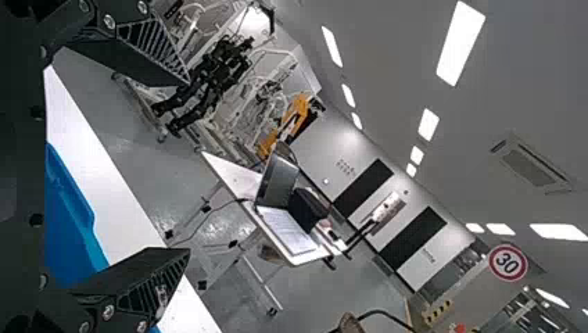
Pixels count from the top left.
For the round red-rimmed sign seen at (509,264), is its width over 0.65 ft? Return JSON. Answer: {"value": true}
What's the range from the camera to the round red-rimmed sign seen at (509,264), in feet? A rough figure will do. Return JSON. Answer: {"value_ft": 13}
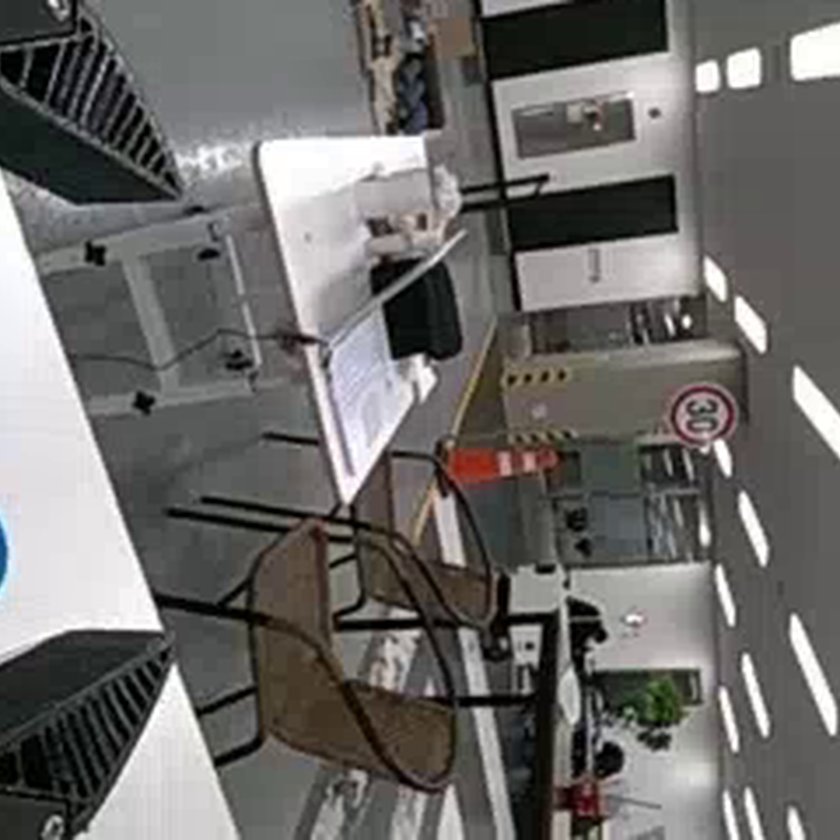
What's the range from the camera to the round red-rimmed sign seen at (705,407), in feet? A rough figure will do. Return JSON. Answer: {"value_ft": 16}
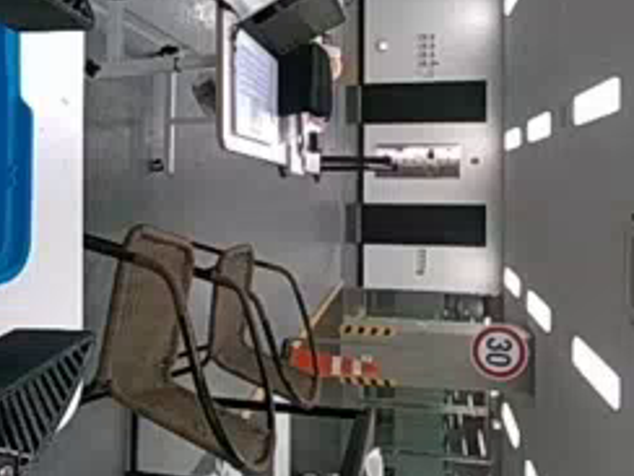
What's the range from the camera to the round red-rimmed sign seen at (500,347), in feet? A rough figure will do. Return JSON. Answer: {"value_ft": 15}
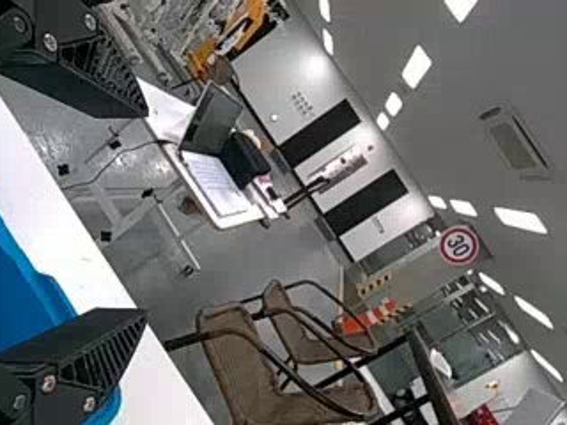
What's the range from the camera to the blue bin seen at (16,303), in feet? A rough figure will do. Return JSON. Answer: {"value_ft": 1}
